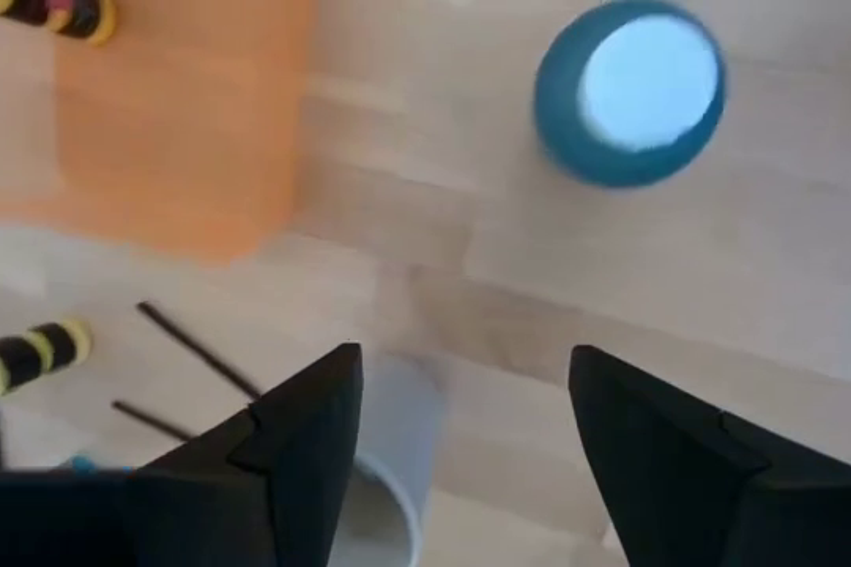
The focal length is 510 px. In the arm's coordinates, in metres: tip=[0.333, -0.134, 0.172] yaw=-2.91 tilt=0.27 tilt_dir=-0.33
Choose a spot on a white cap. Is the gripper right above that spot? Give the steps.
White cap: pixel (651, 73)
Spot straight below the gripper: (519, 244)
Error right in the picture ≈ 0.034 m
Error up in the picture ≈ 0.062 m
Picture right, in the arm's axes = (cos(yaw), sin(yaw)) = (cos(-2.91), sin(-2.91)) = (-0.973, -0.230)
Picture up, in the arm's axes = (-sin(yaw), cos(yaw)) = (0.230, -0.973)
Move = error right * picture right + error up * picture up = 0.034 * (-0.973, -0.230) + 0.062 * (0.230, -0.973) = (-0.019, -0.068) m
New position = tip + move = (0.333, -0.134) + (-0.019, -0.068) = (0.314, -0.202) m
Distance to move = sqrt((-0.019)^2 + (-0.068)^2) = 0.071 m
Lined up (within 0.02 m)? 0.071 >= 0.02, so no
